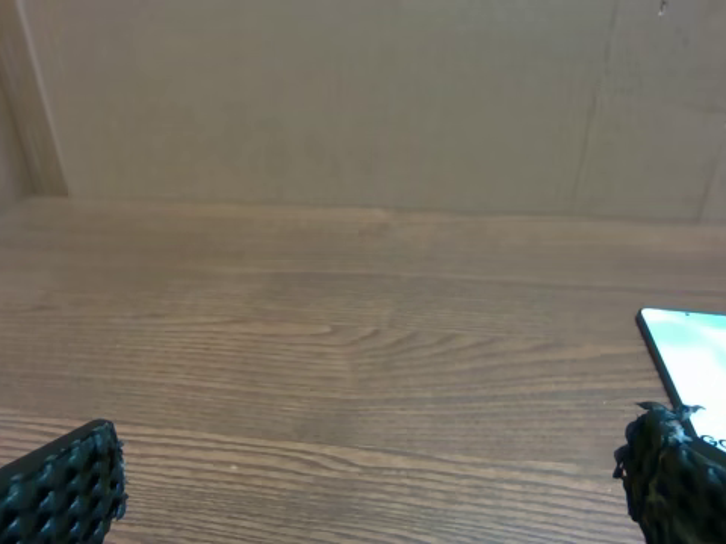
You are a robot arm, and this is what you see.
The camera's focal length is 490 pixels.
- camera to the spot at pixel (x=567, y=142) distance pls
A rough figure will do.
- 56 cm
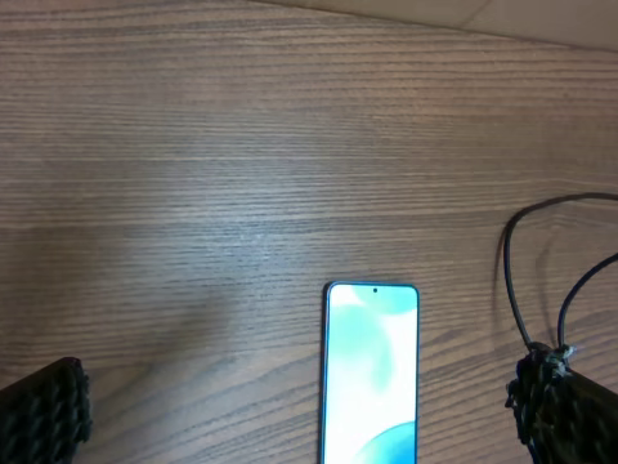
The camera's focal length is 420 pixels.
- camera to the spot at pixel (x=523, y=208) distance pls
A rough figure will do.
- 38 cm
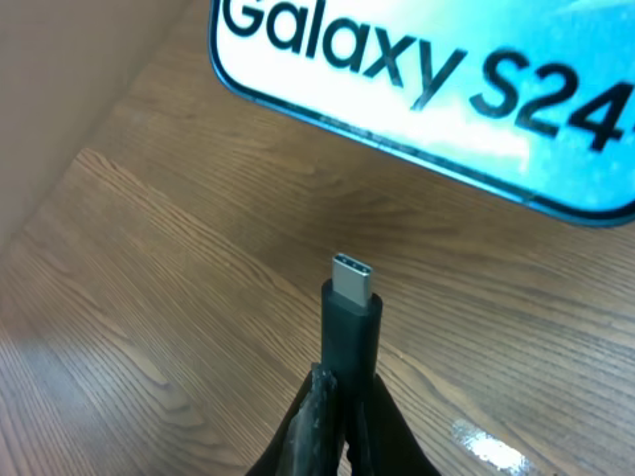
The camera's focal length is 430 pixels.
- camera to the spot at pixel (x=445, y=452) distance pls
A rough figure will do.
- 32 cm
